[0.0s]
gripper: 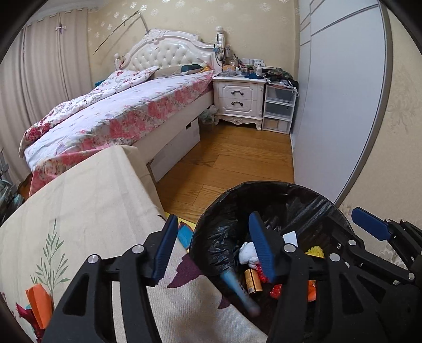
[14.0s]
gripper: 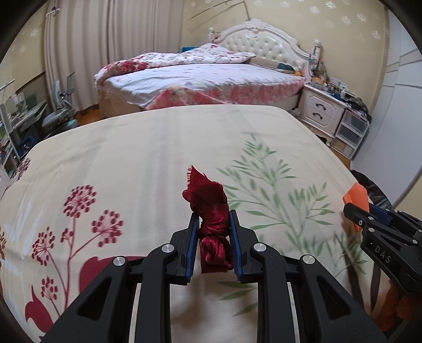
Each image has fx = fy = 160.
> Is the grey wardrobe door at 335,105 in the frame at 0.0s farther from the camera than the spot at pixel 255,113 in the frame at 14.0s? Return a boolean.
True
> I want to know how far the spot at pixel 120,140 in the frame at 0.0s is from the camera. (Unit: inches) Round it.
25 inches.
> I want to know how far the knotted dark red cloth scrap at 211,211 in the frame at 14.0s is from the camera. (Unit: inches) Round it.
4 inches.
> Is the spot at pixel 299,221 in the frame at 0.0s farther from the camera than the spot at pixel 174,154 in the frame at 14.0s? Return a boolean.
True
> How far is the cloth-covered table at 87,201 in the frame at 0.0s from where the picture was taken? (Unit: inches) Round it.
7 inches.
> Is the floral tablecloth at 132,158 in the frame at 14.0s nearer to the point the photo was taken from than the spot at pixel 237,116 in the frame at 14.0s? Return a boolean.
True
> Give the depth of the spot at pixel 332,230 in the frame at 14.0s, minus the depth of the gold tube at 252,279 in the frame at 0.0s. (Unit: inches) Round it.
-3 inches.
